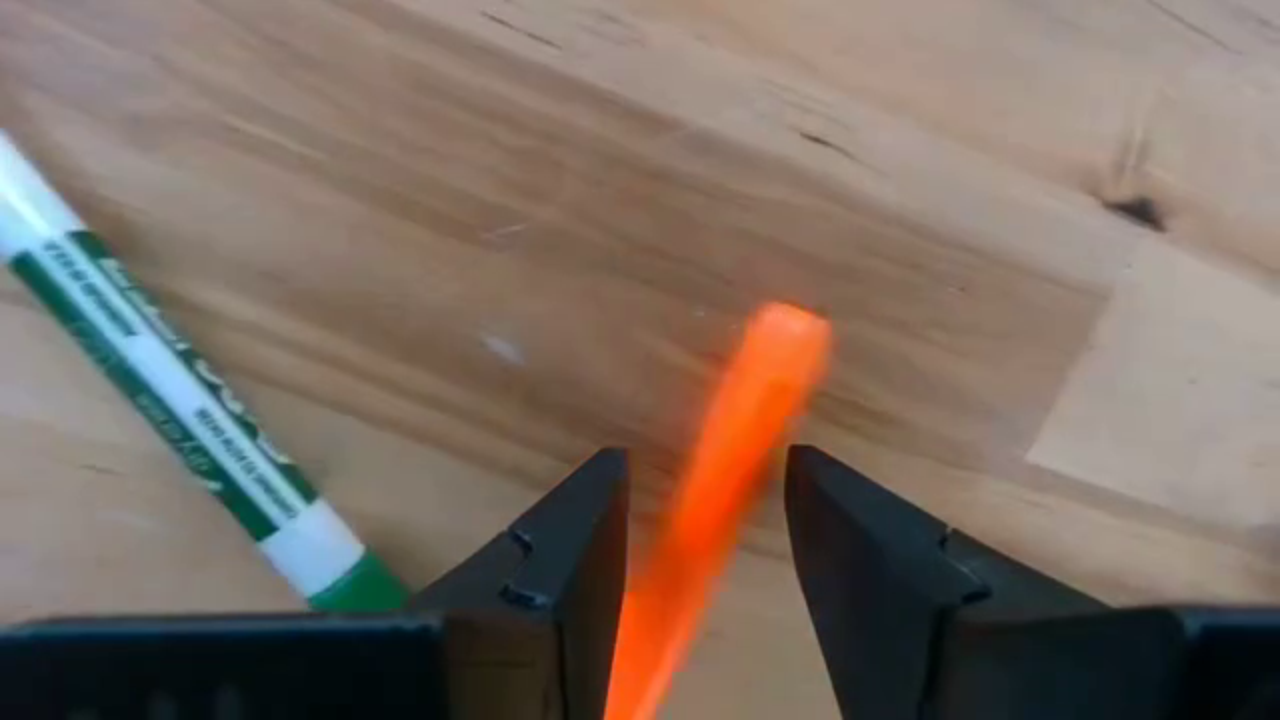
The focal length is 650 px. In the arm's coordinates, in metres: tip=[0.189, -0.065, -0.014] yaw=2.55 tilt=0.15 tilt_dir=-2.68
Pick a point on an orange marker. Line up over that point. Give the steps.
Orange marker: pixel (725, 471)
Where the gripper would land: (712, 466)
Offset right in the image ≈ 0.002 m
Offset up in the image ≈ -0.001 m
Image right, in the arm's axes = (cos(yaw), sin(yaw)) = (cos(2.55), sin(2.55)) = (-0.830, 0.558)
Image up, in the arm's axes = (-sin(yaw), cos(yaw)) = (-0.558, -0.830)
Move = offset right * image right + offset up * image up = 0.002 * (-0.830, 0.558) + (-0.001) * (-0.558, -0.830) = (-0.001, 0.002) m
Target = tip + move = (0.189, -0.065) + (-0.001, 0.002) = (0.188, -0.063) m
Distance to move = sqrt((-0.001)^2 + 0.002^2) = 0.002 m
Lined up already (within 0.02 m)? 0.002 < 0.02, so yes
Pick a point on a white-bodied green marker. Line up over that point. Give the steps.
White-bodied green marker: pixel (185, 407)
Where the gripper would land: (712, 466)
Offset right in the image ≈ -0.079 m
Offset up in the image ≈ 0.016 m
Image right, in the arm's axes = (cos(yaw), sin(yaw)) = (cos(2.55), sin(2.55)) = (-0.830, 0.558)
Image up, in the arm's axes = (-sin(yaw), cos(yaw)) = (-0.558, -0.830)
Move = offset right * image right + offset up * image up = -0.079 * (-0.830, 0.558) + 0.016 * (-0.558, -0.830) = (0.057, -0.057) m
Target = tip + move = (0.189, -0.065) + (0.057, -0.057) = (0.246, -0.122) m
Distance to move = sqrt(0.057^2 + (-0.057)^2) = 0.081 m
Lined up already (within 0.02 m)? 0.081 >= 0.02, so no
